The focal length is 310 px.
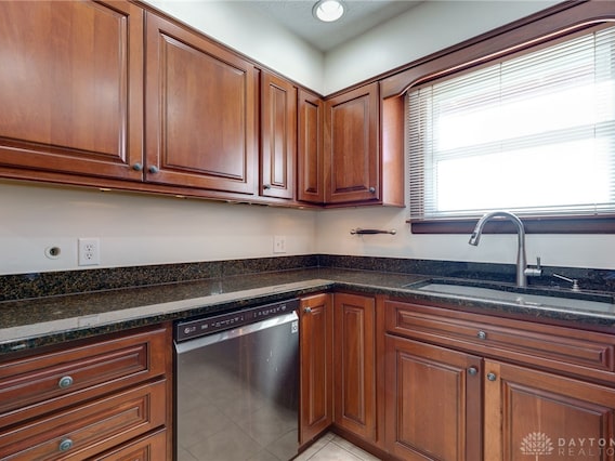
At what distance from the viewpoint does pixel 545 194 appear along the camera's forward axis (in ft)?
5.26

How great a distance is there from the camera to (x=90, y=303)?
114 cm

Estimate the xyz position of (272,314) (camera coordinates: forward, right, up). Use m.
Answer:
(1.39, -0.16, -0.38)

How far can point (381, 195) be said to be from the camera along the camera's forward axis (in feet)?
6.20

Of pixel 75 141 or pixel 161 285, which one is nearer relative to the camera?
pixel 75 141

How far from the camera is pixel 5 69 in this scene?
0.95 metres

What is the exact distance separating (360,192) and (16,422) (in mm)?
1774

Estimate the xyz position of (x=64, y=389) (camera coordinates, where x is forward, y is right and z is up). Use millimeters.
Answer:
(843, -688, -448)

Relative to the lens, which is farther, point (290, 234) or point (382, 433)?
point (290, 234)

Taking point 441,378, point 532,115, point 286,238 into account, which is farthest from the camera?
point 286,238

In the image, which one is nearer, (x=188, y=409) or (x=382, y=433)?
(x=188, y=409)

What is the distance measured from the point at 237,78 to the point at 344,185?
90 cm

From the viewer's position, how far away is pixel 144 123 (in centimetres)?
127

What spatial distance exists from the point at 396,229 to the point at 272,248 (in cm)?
86

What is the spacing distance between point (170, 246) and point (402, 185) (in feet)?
4.80

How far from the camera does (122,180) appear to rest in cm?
122

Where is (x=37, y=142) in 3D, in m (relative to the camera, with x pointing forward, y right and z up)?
(1.01, -0.92, 0.30)

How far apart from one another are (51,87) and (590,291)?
2.32 meters

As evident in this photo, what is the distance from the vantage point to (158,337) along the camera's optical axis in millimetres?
1036

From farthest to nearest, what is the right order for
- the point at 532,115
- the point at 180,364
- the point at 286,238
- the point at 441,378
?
the point at 286,238 > the point at 532,115 > the point at 441,378 > the point at 180,364

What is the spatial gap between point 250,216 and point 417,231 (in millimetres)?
1076

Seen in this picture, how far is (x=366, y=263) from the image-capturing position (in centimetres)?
221

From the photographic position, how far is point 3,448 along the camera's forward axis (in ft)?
2.47
